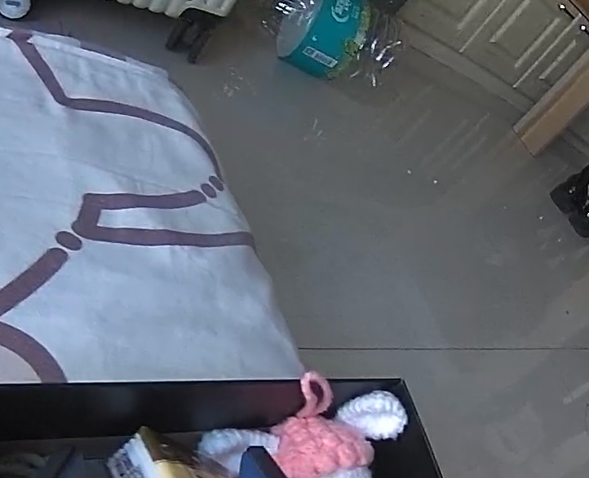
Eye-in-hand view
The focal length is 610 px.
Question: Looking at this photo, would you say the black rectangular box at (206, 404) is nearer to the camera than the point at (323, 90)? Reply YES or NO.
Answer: YES

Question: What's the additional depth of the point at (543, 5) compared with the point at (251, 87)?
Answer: 0.816 m

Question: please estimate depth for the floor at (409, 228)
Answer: 0.956 m

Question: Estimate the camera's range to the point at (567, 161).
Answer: 2.069 m

